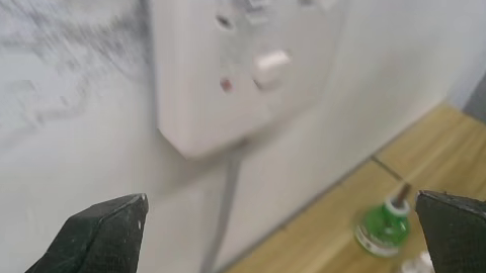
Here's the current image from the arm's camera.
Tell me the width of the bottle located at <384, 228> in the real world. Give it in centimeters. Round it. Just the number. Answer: 4
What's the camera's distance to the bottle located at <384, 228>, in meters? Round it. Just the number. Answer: 0.36
